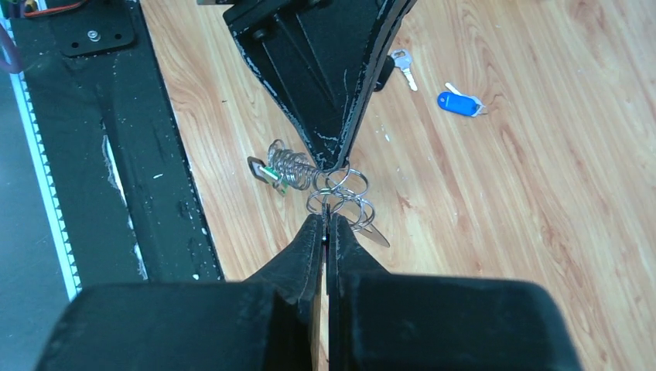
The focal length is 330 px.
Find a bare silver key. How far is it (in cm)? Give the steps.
Location: (401, 57)
Edges: (398, 49), (416, 90)
Span in the image = sqrt((416 - 398)**2 + (90 - 49)**2) = 45 px
Real span ~ 5.4 cm
Depth = focal length * real span / span in the image = 330 * 5.4 / 45 = 39.6 cm
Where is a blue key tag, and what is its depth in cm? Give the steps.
Location: (459, 103)
Edges: (441, 93), (479, 114)
Span in the image = sqrt((479 - 441)**2 + (114 - 93)**2) = 43 px
Real span ~ 5.2 cm
Depth = focal length * real span / span in the image = 330 * 5.2 / 43 = 39.9 cm
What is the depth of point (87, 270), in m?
0.301
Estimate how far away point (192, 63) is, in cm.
35.1
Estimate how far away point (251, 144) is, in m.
0.348
